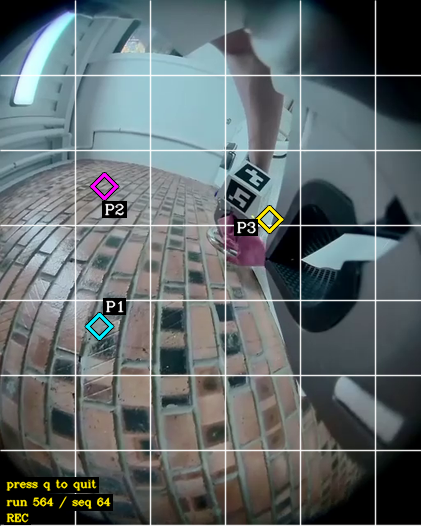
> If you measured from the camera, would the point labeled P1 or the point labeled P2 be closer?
the point labeled P1
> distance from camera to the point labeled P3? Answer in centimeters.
46.9 centimetres
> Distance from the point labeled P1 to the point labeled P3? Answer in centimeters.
60.8 centimetres
